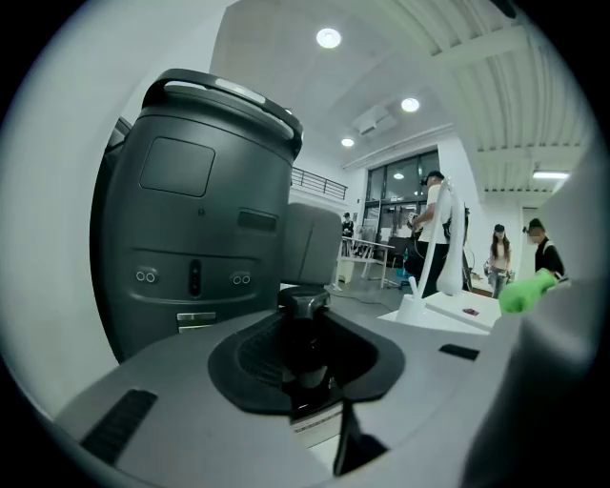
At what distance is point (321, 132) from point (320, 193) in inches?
96.81

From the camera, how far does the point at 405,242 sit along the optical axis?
2.32m

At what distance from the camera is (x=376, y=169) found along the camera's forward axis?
5.31 meters

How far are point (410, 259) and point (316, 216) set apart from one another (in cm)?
258.7

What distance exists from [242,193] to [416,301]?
0.48 metres

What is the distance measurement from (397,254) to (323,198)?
4.29 m

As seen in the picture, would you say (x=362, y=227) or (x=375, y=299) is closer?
(x=375, y=299)

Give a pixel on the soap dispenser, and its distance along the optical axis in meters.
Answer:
(303, 329), 0.091 meters

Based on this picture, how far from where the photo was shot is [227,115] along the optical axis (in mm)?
268

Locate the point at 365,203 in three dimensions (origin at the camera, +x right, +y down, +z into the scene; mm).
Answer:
(2668, -1550, 5734)

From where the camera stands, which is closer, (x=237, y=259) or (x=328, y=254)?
(x=237, y=259)

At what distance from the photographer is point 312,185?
5.72m

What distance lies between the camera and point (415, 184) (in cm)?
393.7

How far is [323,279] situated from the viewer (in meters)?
0.78

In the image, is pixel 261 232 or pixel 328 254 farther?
pixel 328 254

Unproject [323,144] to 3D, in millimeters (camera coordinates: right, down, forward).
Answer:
(850, -3918, 5227)

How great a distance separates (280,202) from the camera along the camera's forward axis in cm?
42.7

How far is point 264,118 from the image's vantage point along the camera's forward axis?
1.016 ft
